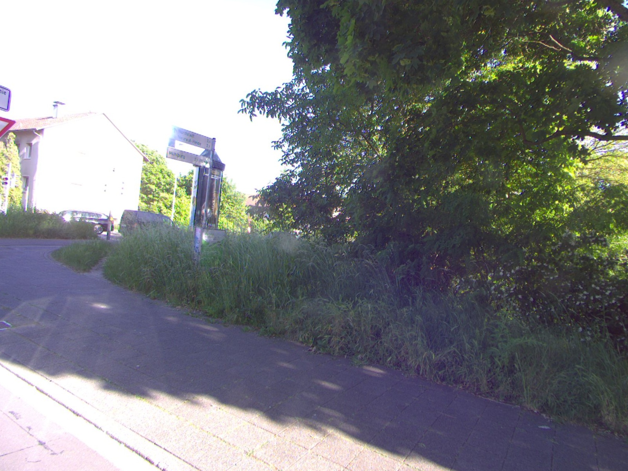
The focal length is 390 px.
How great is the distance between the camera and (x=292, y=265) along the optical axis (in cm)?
653

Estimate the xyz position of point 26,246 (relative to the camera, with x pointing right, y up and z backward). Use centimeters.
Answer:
(-807, -30, -1136)

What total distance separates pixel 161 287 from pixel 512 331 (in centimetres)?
592

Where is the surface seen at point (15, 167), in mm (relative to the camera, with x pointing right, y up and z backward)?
(-21430, 4716, -29220)

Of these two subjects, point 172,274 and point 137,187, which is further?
point 137,187

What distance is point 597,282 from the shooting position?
19.4 feet

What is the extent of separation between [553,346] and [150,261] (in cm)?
681

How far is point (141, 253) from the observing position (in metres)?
7.90

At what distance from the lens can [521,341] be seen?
15.1 ft

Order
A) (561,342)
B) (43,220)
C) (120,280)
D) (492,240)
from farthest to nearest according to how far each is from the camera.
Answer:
1. (43,220)
2. (120,280)
3. (492,240)
4. (561,342)

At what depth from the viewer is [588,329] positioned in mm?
6151

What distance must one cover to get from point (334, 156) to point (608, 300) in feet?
18.5

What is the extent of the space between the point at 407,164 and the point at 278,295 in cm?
352

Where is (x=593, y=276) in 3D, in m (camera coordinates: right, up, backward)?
(4.85, -0.69, -6.46)

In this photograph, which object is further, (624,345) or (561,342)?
(624,345)

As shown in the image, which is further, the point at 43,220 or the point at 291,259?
the point at 43,220

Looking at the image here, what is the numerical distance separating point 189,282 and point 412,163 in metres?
4.59

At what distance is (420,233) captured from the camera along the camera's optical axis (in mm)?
9892

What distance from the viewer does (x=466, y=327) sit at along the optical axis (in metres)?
4.64

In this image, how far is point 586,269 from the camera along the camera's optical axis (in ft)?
21.5

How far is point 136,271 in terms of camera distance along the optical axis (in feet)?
26.0

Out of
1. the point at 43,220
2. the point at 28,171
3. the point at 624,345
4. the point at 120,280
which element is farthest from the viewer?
the point at 28,171

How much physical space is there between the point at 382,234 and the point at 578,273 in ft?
11.5
